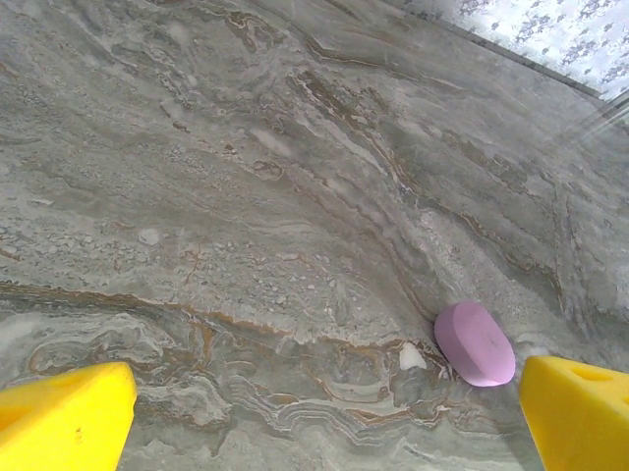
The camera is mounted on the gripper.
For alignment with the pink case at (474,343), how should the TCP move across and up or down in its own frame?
Right 0.098 metres, then down 0.100 metres
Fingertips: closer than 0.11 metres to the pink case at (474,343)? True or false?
False
